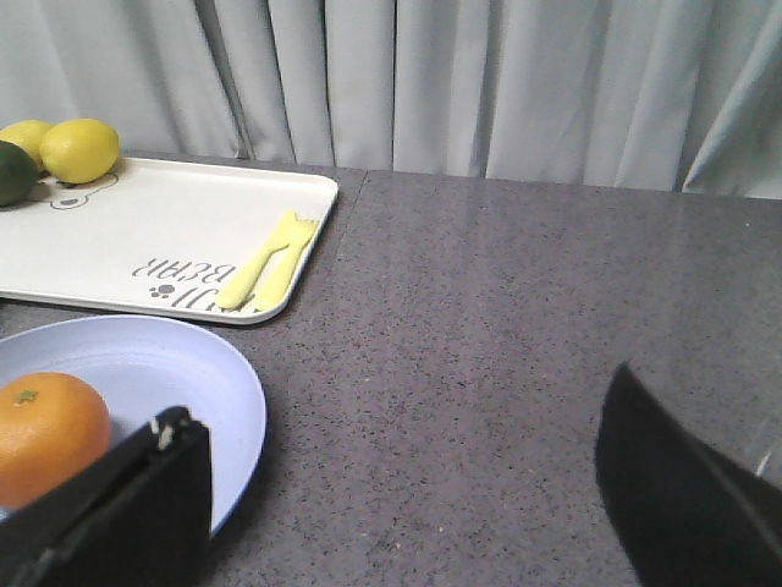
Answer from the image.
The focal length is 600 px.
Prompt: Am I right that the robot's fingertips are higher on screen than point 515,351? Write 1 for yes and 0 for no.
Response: 0.

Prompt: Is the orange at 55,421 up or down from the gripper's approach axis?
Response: Down.

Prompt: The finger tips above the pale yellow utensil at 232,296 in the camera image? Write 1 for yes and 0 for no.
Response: 0.

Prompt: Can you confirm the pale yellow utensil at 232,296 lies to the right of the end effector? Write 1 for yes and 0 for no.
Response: 0

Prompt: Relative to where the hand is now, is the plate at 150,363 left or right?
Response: Left.

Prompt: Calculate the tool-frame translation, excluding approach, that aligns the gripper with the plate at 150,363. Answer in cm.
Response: Left by 17.0 centimetres, then down by 13.2 centimetres.

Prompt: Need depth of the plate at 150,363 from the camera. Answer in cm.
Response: 42.2 centimetres.

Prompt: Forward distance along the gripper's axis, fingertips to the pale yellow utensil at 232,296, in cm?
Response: 35.8 centimetres.

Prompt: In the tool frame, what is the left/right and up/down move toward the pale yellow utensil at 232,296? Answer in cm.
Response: Left by 13.2 centimetres, then down by 11.5 centimetres.

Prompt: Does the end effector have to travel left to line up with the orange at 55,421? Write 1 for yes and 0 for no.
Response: 1

